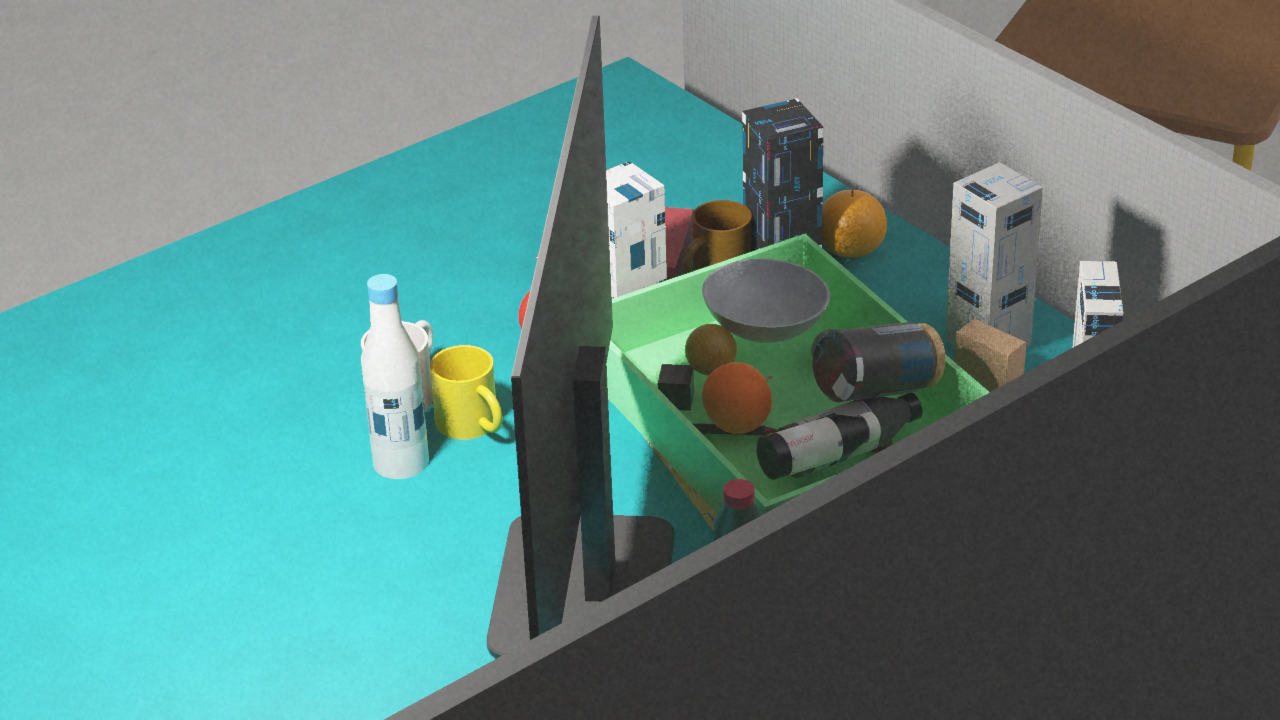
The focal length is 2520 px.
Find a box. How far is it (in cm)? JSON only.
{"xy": [783, 172], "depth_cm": 286.1}
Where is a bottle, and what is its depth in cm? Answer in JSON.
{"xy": [815, 443], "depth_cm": 256.3}
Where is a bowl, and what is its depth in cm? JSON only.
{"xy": [765, 299], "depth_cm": 282.6}
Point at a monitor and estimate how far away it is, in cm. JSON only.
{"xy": [569, 406], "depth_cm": 232.5}
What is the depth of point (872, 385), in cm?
261.6
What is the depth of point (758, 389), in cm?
265.7
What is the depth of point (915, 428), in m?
2.714
